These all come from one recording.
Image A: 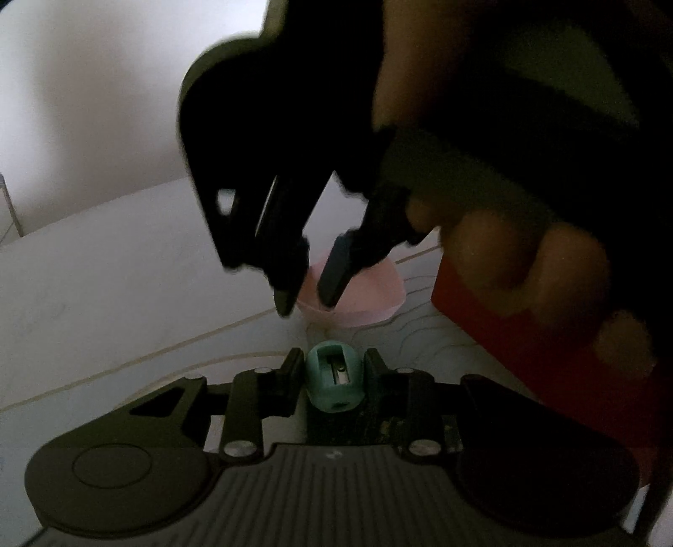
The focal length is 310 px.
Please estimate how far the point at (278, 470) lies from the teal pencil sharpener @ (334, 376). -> Roughly 7.5 cm
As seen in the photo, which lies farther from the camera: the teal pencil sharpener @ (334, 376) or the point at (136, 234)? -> The point at (136, 234)
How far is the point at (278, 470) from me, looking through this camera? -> Roughly 5.3 cm
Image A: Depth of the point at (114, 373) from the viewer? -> Roughly 17.2 cm
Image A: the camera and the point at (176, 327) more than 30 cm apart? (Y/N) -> N
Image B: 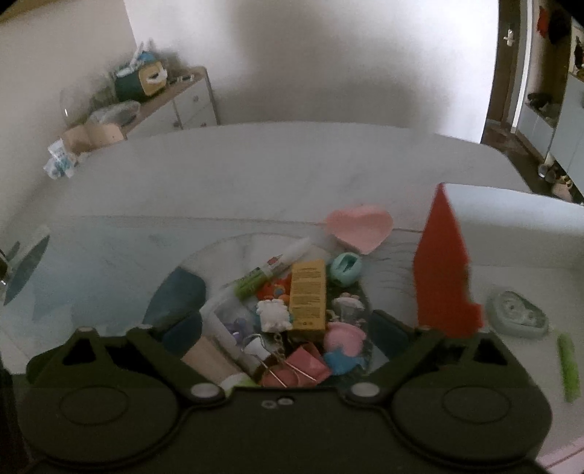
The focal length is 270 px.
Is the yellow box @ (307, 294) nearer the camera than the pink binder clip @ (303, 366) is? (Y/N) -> N
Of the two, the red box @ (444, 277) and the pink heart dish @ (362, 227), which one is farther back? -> The pink heart dish
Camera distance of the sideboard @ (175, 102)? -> Roughly 78.4 cm
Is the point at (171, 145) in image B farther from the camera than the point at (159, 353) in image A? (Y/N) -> Y
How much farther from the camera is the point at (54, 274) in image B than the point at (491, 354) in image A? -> 12.0 cm
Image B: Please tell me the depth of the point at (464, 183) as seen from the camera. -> Roughly 32.6 cm
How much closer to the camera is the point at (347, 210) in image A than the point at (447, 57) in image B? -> 31.0 cm
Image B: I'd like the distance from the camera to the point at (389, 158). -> Roughly 37.6 cm
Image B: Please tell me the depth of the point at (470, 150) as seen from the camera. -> Roughly 37.8 cm
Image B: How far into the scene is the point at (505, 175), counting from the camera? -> Roughly 33.0 cm
